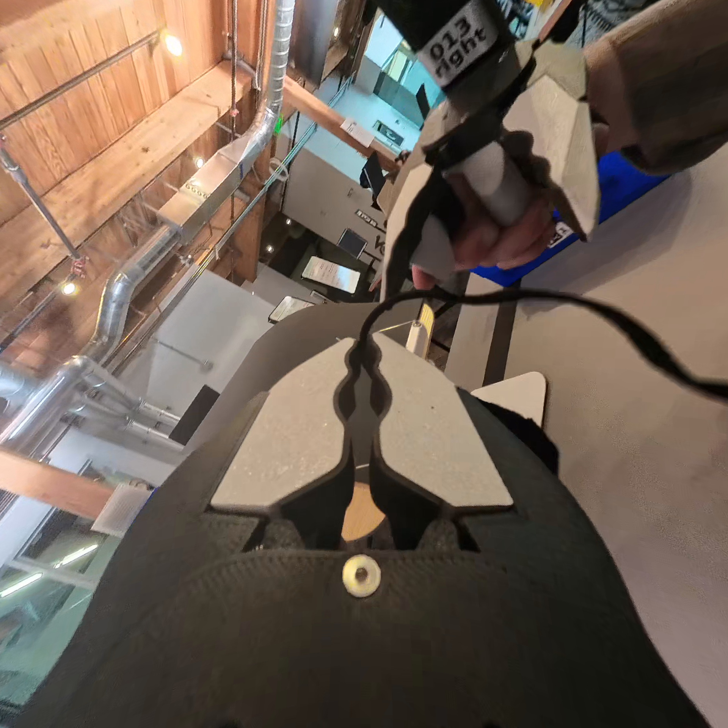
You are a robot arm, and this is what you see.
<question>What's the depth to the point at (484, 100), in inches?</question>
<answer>About 7 in.</answer>
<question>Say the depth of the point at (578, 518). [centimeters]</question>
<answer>About 6 cm.</answer>
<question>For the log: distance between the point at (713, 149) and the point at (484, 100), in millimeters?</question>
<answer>About 183 mm.</answer>
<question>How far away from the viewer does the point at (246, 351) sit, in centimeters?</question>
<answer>About 457 cm.</answer>
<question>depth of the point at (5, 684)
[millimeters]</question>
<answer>About 3451 mm.</answer>
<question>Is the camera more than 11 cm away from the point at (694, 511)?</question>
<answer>Yes.</answer>
